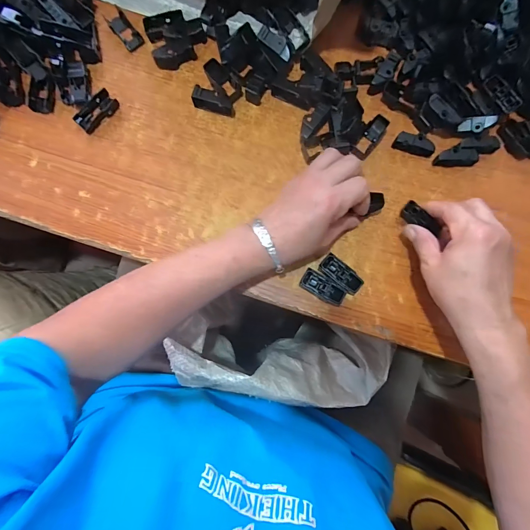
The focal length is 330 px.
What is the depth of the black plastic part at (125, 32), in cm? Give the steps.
Endpoints: (115, 7), (144, 43)
Real size ≈ 5.8 cm
Size in pixels = √((144 − 115)² + (43 − 7)²) = 46 px
Distance = focal length × real size ÷ size in pixels = 330 × 5.8 ÷ 46 = 41.6 cm
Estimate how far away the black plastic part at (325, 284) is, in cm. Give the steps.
Endpoints: (303, 275), (343, 301)
Real size ≈ 5.3 cm
Size in pixels = √((343 − 303)² + (301 − 275)²) = 48 px
Distance = focal length × real size ÷ size in pixels = 330 × 5.3 ÷ 48 = 36.4 cm
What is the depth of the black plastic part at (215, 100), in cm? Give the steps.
Endpoints: (191, 95), (233, 106)
Real size ≈ 5.2 cm
Size in pixels = √((233 − 191)² + (106 − 95)²) = 43 px
Distance = focal length × real size ÷ size in pixels = 330 × 5.2 ÷ 43 = 39.9 cm
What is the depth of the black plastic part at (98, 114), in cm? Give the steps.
Endpoints: (115, 98), (83, 130)
Real size ≈ 5.5 cm
Size in pixels = √((115 − 83)² + (130 − 98)²) = 45 px
Distance = focal length × real size ÷ size in pixels = 330 × 5.5 ÷ 45 = 40.3 cm
